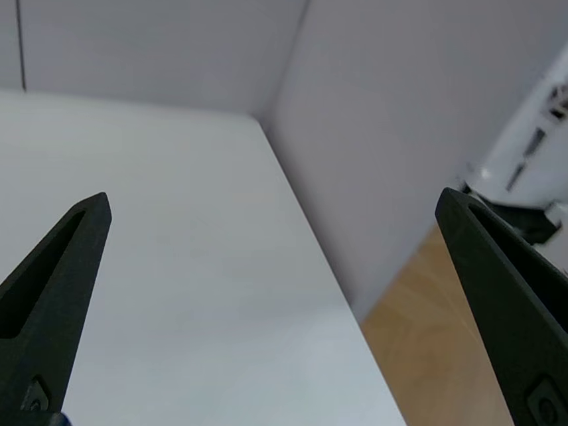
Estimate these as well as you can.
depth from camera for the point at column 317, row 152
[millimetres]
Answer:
593 millimetres
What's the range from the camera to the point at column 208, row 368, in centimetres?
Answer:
37.8 centimetres
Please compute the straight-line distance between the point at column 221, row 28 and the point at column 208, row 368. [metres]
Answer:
0.486 metres
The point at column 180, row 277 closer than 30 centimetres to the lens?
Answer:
no
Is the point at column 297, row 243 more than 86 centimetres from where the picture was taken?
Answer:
no
